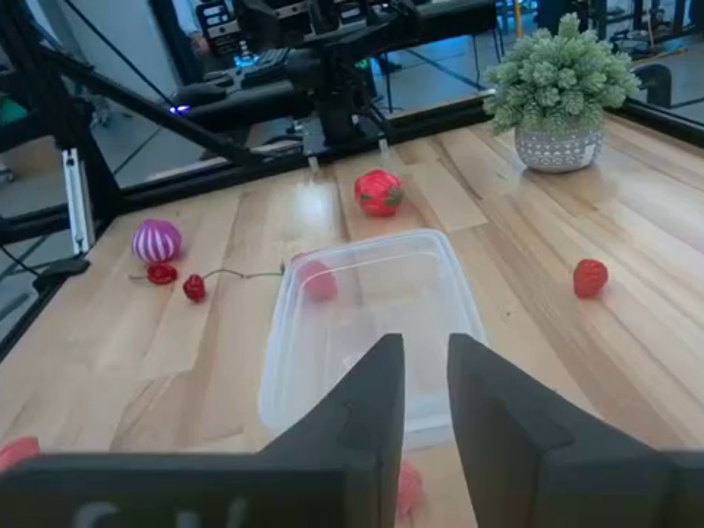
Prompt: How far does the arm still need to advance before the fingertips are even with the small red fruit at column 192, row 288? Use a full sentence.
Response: Looking down the gripper's axis, the fingertips are behind the small red fruit at column 192, row 288 by 30.8 cm.

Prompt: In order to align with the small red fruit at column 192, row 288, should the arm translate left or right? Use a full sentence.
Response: To line up with the small red fruit at column 192, row 288, the gripper must shift left.

